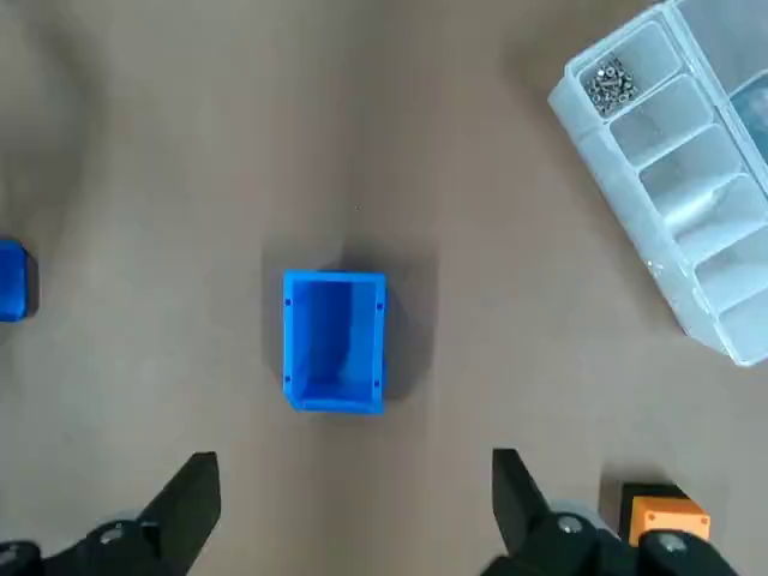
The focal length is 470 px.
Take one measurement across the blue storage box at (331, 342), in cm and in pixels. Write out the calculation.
Physical span ≈ 11.3 cm
Edges: (283, 342), (383, 342)
Apparent span = 383 − 283 = 100 px
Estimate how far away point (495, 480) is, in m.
0.135
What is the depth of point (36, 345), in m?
0.632
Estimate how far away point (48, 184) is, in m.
0.603
